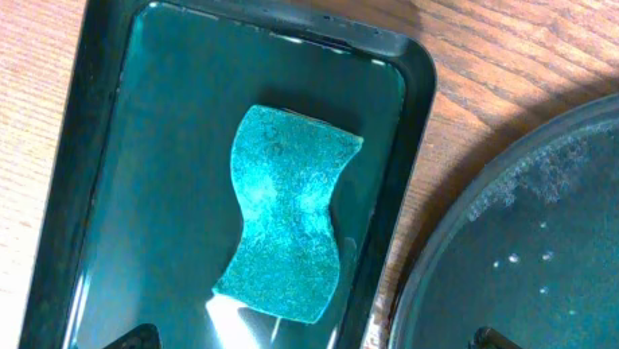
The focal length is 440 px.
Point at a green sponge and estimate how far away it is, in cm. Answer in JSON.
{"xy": [287, 214], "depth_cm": 26.3}
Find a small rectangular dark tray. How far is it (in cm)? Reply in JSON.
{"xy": [58, 223], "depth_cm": 25.2}
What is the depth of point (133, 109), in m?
0.273
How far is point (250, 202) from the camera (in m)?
0.263
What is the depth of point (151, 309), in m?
0.286
